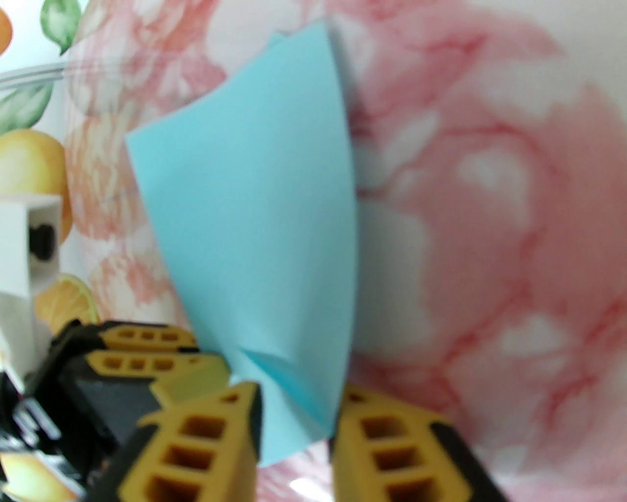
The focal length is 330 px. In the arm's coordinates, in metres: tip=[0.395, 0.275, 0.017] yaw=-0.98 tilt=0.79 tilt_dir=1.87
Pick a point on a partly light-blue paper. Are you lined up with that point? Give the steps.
Partly light-blue paper: pixel (245, 176)
Where the gripper would land if it went straight down: (334, 380)
Offset right in the picture: about -0.034 m
Offset up in the picture: about 0.062 m
Picture right, in the arm's axes = (cos(yaw), sin(yaw)) = (cos(-0.98), sin(-0.98)) = (0.557, -0.830)
Picture up, in the arm's axes = (-sin(yaw), cos(yaw)) = (0.830, 0.557)
Move = offset right * picture right + offset up * picture up = -0.034 * (0.557, -0.830) + 0.062 * (0.830, 0.557) = (0.033, 0.063) m
Target = tip + move = (0.395, 0.275) + (0.033, 0.063) = (0.428, 0.338) m
Length of the move = sqrt(0.033^2 + 0.063^2) = 0.071 m
Lined up (within 0.02 m)? 0.071 >= 0.02, so no
